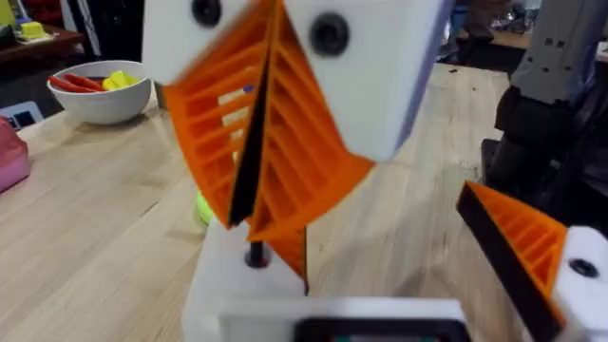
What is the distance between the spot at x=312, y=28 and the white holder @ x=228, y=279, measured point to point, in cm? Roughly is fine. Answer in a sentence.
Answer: Taking depth into account, the spot at x=312, y=28 and the white holder @ x=228, y=279 are 8 centimeters apart.
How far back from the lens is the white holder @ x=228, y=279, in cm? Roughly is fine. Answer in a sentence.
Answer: The white holder @ x=228, y=279 appears at a camera distance of 12 centimeters.
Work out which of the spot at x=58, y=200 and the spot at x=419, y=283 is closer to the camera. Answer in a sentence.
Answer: Checking the spot at x=58, y=200 against the spot at x=419, y=283, the one with less depth is the spot at x=419, y=283.
